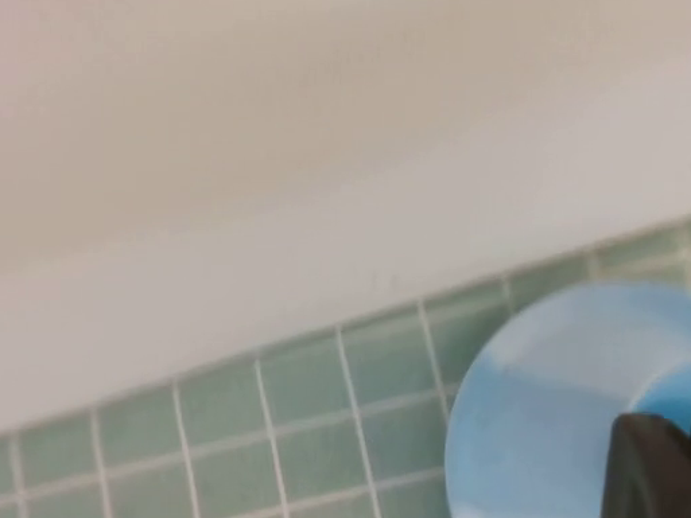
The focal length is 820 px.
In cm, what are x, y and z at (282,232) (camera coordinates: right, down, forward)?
(-3.0, -1.3, 39.2)

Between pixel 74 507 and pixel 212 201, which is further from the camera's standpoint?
pixel 74 507

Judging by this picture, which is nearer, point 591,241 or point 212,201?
point 212,201

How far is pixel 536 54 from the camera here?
1.018 ft

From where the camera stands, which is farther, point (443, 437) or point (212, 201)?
point (443, 437)

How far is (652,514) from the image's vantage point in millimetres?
87

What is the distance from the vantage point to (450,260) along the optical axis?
0.484 m

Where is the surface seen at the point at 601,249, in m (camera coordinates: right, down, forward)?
(0.163, -0.006, 0.520)

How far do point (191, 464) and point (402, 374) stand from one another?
144 millimetres

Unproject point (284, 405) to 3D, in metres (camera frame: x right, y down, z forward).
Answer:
(-0.039, 0.094, 0.523)

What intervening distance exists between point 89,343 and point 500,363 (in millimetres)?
240

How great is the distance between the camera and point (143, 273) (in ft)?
1.295

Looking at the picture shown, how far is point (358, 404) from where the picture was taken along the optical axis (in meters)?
0.516

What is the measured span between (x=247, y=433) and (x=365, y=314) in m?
0.107

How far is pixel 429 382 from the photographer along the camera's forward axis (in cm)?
51.5

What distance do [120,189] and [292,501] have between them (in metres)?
0.258

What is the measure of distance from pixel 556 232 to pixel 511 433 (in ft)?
0.408

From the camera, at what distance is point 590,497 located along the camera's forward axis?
0.473 meters

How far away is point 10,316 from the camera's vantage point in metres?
0.401

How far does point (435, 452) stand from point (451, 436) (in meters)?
0.017

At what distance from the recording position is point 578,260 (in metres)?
0.521
